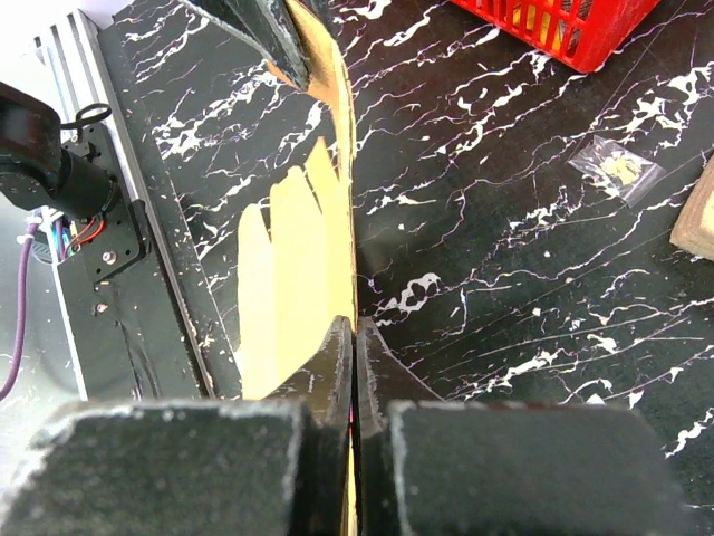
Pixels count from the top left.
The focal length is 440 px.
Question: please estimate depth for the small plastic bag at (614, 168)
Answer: 35.0 centimeters

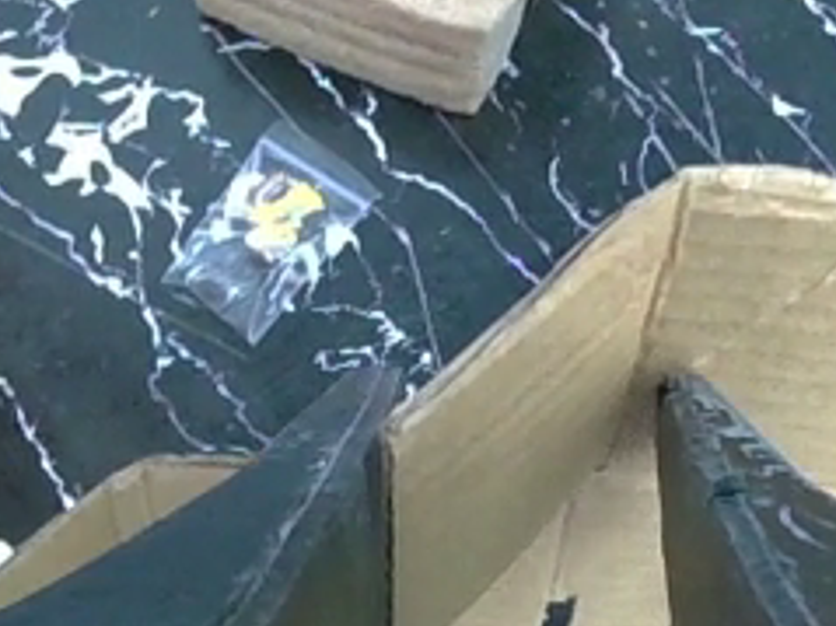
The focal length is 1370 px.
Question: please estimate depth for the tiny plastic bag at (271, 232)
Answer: 39.9 centimeters

